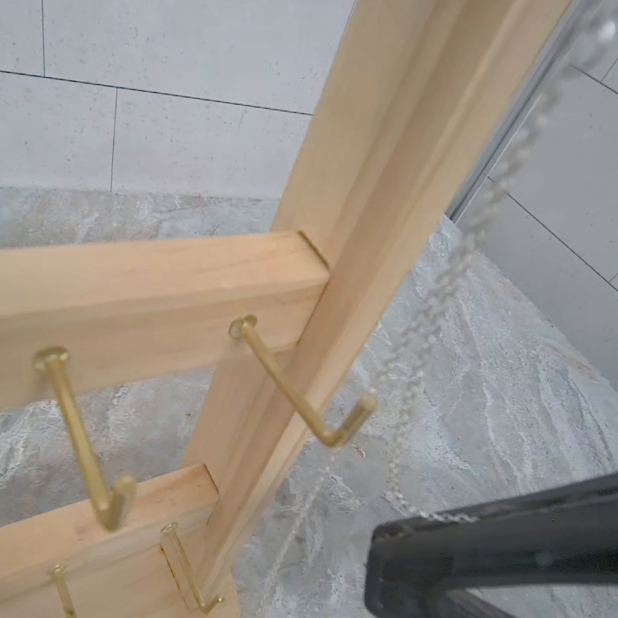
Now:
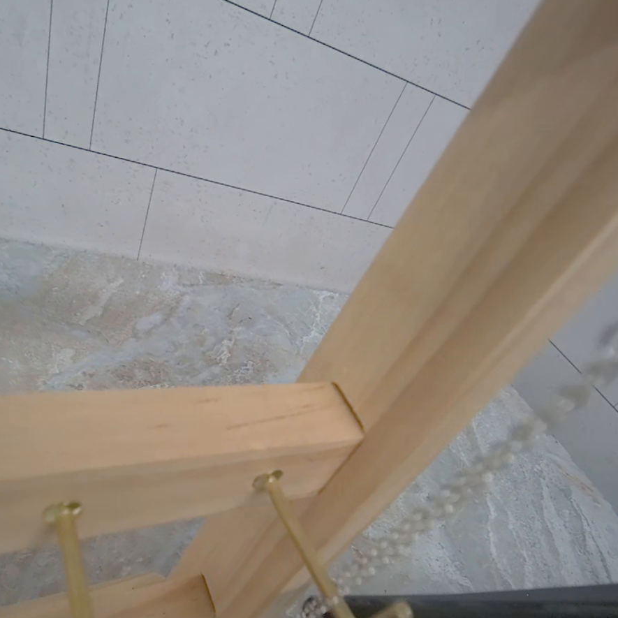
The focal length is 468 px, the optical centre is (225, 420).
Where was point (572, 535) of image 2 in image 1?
[570, 412]
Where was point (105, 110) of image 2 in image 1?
[54, 29]
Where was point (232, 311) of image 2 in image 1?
[213, 232]
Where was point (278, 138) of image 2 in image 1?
[240, 36]
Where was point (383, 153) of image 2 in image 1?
hidden
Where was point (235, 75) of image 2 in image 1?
out of view
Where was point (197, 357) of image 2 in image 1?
hidden
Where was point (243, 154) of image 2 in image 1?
[206, 60]
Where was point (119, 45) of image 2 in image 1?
out of view
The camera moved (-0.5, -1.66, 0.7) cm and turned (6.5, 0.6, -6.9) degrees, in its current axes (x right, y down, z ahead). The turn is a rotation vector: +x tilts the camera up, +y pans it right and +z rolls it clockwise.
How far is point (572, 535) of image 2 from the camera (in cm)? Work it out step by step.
In image 1: (570, 412)
Lens distortion: small, but non-square pixels can throw off triangulation
Estimated depth ≈ 41.2 cm
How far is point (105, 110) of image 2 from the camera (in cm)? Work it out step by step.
In image 1: (54, 29)
Lens distortion: small, but non-square pixels can throw off triangulation
Estimated depth ≈ 38.8 cm
